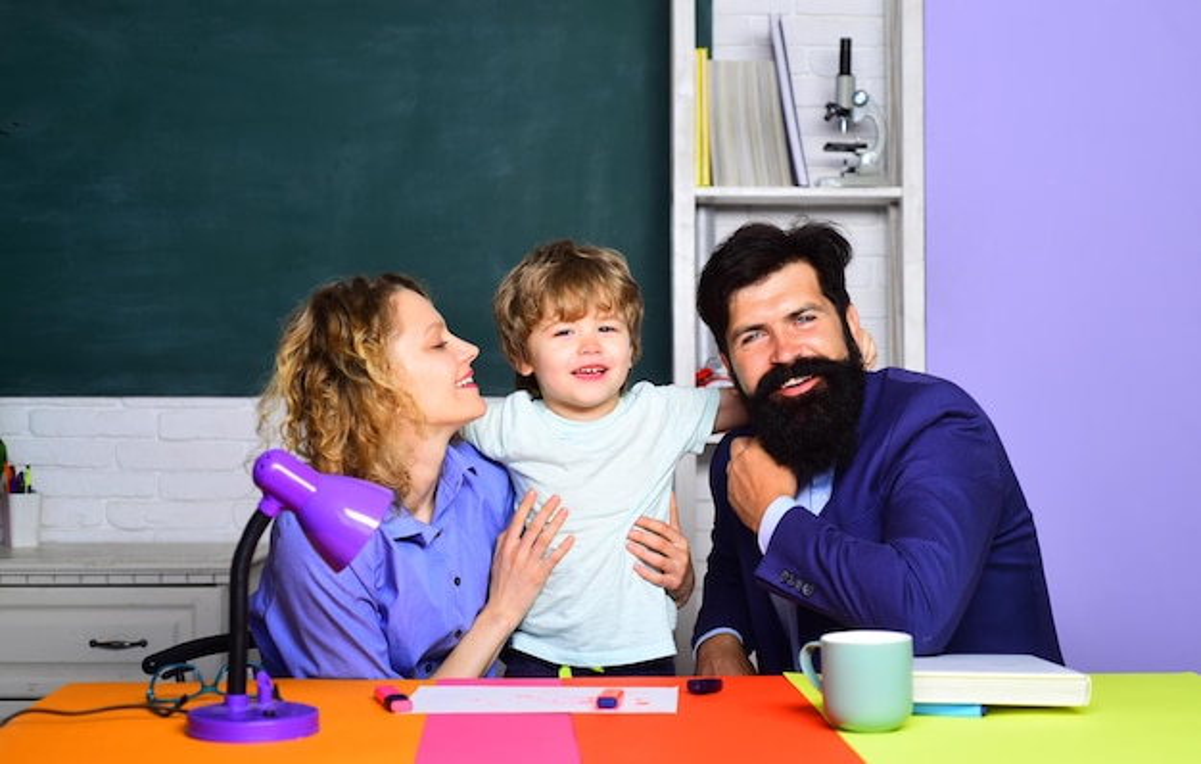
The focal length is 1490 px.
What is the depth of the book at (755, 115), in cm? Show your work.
Edges: (748, 60), (752, 186)
Actual size parallel to the image plane ~ 30.7 cm
Apparent size = sqrt((752 - 748)**2 + (186 - 60)**2) = 126 px
Depth = focal length * actual size / apparent size = 1490 * 30.7 / 126 = 363.0 cm
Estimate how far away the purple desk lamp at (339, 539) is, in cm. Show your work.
Edges: (304, 461), (210, 742)
Actual size parallel to the image plane ~ 31.2 cm
Apparent size = sqrt((304 - 210)**2 + (742 - 461)**2) = 296 px
Depth = focal length * actual size / apparent size = 1490 * 31.2 / 296 = 157.1 cm
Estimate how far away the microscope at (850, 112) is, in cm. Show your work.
Edges: (849, 37), (842, 186)
Actual size parallel to the image plane ~ 37.1 cm
Apparent size = sqrt((849 - 842)**2 + (186 - 37)**2) = 149 px
Depth = focal length * actual size / apparent size = 1490 * 37.1 / 149 = 371.0 cm
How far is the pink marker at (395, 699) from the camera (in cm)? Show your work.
Edges: (376, 688), (410, 710)
Actual size parallel to the image plane ~ 4.7 cm
Apparent size = sqrt((410 - 376)**2 + (710 - 688)**2) = 40 px
Depth = focal length * actual size / apparent size = 1490 * 4.7 / 40 = 175.1 cm
